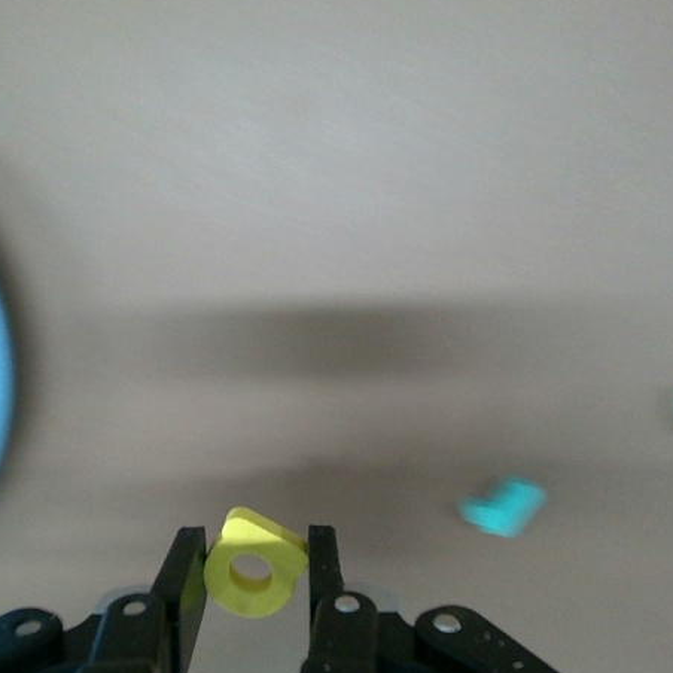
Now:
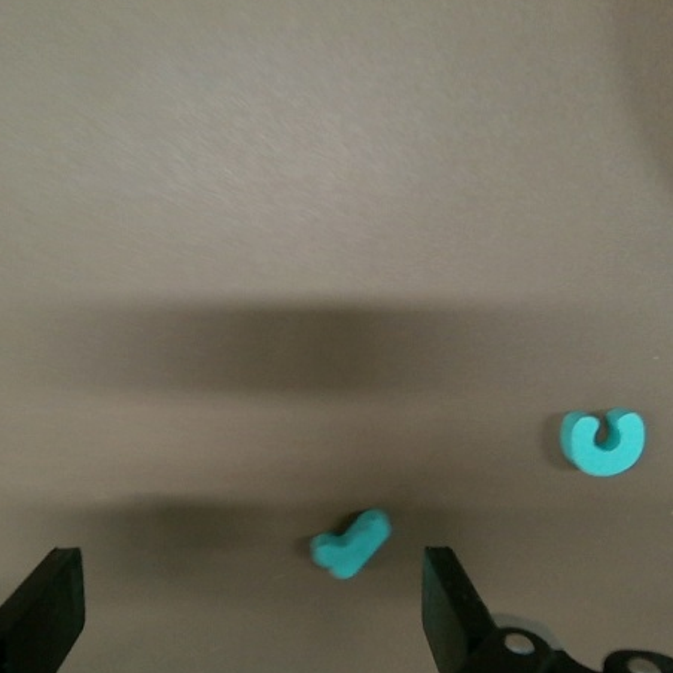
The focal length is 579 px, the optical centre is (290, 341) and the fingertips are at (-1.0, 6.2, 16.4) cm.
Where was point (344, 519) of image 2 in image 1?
[483, 483]
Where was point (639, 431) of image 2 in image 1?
out of view
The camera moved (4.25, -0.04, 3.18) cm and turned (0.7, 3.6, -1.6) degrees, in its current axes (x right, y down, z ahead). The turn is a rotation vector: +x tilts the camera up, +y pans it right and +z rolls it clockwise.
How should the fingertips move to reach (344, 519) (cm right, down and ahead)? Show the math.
In image 1: (483, 483)
Lens distortion: small
Without the rotation = (483, 483) rotated by (-0.7, -3.6, 1.6) degrees = (440, 493)
Shift in x = 440 − 344 = 96 px
Pixels from centre = 440 − 290 = 150 px
Depth = (focal length × move right − pixels from centre × move ahead) ÷ shift = (579 × 4.25 − 150 × 3.18) ÷ 96 = (2460.75 − 477) ÷ 96 = 1983.75 ÷ 96 = 20.7 cm
Right of the camera = (x − centre x) × depth ÷ focal length = (344 − 290) × 20.7 ÷ 579 = 1.9 cm
Down from the camera = (y − centre y) × depth ÷ focal length = (519 − 341) × 20.7 ÷ 579 = 6.4 cm
Offset = (right, down, depth) − fingertips = (1.9, 6.4, 20.7) − (-1.0, 6.2, 16.4) = (2.9, 0.2, 4.3) cm
Between the fingers? no
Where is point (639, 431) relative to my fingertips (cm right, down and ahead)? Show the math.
In image 1: out of view, so can't triangulate
Depth by eye ≈ 18.8 cm
Right of the camera ≈ 11.5 cm
Down from the camera ≈ 2.9 cm
Offset = (right, down, depth) − fingertips = (11.5, 2.9, 18.8) − (-1.0, 6.2, 16.4) = (12.5, -3.3, 2.4) cm
Between the fingers? no
